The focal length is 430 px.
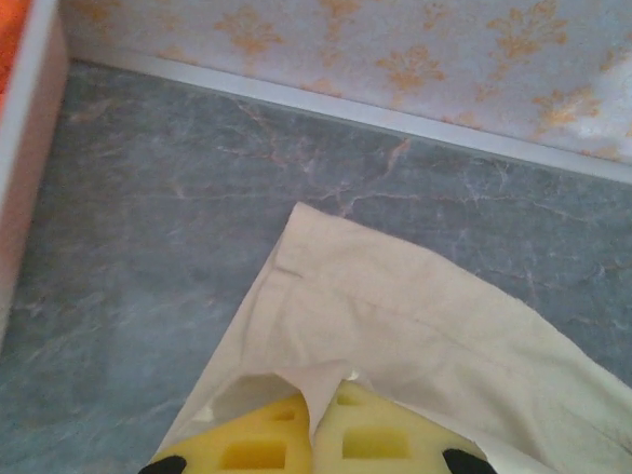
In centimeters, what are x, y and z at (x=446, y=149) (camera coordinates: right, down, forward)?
(11.9, -8.0, 39.1)

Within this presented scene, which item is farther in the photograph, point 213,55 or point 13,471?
point 213,55

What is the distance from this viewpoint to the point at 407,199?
37.0 cm

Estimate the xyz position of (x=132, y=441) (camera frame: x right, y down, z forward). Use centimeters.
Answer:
(-12.7, 14.1, 28.6)

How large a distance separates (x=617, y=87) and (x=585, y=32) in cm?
6.9

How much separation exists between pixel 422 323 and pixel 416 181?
0.420 ft

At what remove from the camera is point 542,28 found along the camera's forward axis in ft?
1.02

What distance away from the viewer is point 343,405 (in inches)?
3.12

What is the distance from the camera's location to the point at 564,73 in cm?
34.4

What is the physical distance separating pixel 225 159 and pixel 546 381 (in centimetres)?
30.6

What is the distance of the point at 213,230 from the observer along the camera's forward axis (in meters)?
0.34

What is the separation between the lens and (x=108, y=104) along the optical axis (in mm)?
370

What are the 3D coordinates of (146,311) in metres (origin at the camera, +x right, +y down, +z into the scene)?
(-0.128, 0.056, 0.315)

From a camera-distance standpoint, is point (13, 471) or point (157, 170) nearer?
point (13, 471)

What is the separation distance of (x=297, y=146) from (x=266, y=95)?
0.196 feet

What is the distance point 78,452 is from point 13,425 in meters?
0.05

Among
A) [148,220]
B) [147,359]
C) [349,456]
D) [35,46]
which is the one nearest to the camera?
[349,456]

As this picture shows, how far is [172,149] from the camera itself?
362 mm

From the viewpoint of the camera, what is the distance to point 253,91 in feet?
1.28

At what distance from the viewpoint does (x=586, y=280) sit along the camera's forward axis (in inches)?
14.28

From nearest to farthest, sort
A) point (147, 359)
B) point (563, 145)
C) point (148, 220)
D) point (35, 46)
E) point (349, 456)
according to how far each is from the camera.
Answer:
point (349, 456)
point (35, 46)
point (147, 359)
point (148, 220)
point (563, 145)

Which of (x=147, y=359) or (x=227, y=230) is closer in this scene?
(x=147, y=359)

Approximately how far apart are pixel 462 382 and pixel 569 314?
0.12 metres
